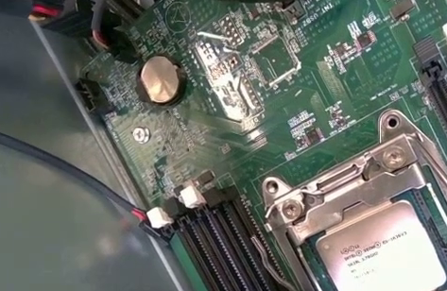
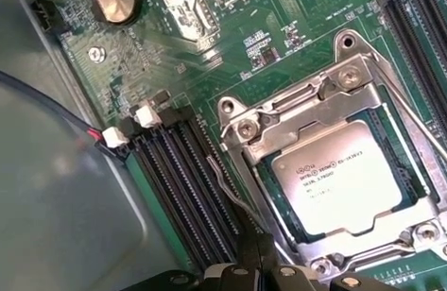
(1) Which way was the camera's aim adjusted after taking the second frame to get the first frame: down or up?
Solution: up
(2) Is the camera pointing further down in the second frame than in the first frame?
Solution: yes
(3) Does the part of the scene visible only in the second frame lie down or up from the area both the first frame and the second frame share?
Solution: down
